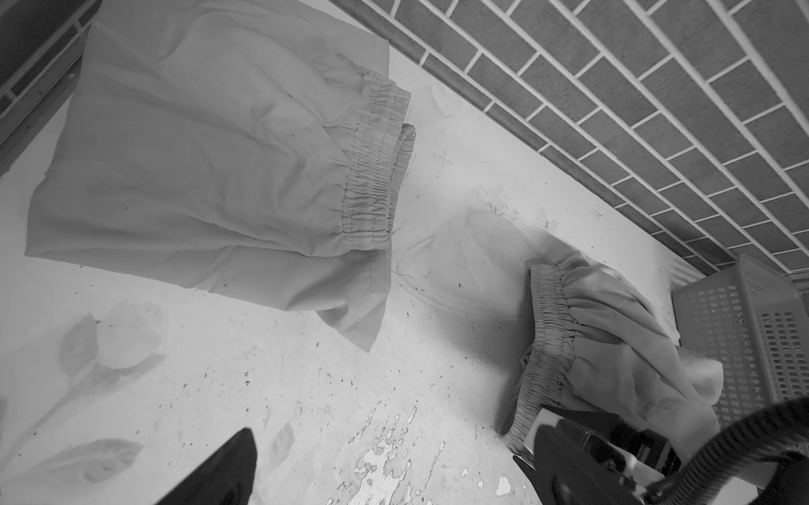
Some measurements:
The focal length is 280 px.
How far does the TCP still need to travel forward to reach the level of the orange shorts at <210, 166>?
15.9 centimetres
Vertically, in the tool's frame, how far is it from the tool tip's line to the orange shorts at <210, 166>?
up: 6.0 centimetres
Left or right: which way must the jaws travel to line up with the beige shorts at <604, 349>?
right
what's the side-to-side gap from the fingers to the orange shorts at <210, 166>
left: 13.2 centimetres
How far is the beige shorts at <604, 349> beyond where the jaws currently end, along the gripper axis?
16.7 centimetres
